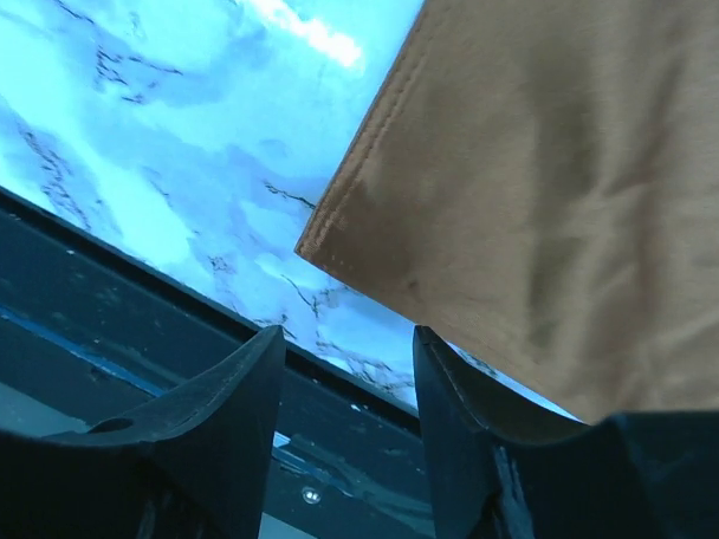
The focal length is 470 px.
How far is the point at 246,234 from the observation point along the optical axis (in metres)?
0.166

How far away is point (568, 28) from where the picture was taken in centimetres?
11.0

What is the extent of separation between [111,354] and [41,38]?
0.141 metres

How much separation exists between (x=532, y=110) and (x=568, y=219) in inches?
1.36

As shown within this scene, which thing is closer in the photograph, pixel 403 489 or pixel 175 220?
pixel 175 220

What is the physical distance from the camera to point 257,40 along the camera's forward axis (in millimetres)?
128

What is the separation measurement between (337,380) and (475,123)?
12.1 cm

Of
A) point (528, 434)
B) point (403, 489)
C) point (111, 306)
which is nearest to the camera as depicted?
point (528, 434)

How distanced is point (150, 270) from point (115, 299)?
30mm

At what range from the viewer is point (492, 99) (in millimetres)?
123

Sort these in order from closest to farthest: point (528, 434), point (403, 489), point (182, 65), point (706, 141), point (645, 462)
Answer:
1. point (645, 462)
2. point (528, 434)
3. point (706, 141)
4. point (182, 65)
5. point (403, 489)

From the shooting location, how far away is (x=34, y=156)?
0.552ft

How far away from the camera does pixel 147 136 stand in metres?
0.153

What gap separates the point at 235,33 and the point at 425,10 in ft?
0.171

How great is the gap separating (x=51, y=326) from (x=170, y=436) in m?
0.199

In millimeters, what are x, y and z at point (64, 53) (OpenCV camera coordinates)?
(-91, -66, 144)

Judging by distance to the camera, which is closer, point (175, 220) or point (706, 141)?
point (706, 141)

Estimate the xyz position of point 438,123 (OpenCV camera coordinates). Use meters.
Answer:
(0.022, -0.041, 0.130)

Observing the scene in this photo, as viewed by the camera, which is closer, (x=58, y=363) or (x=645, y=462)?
(x=645, y=462)

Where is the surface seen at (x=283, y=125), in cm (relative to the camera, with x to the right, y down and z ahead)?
(-2.3, -4.3, 14.1)

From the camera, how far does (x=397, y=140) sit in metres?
0.135

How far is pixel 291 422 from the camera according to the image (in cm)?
22.4

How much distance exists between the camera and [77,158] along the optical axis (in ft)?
0.540
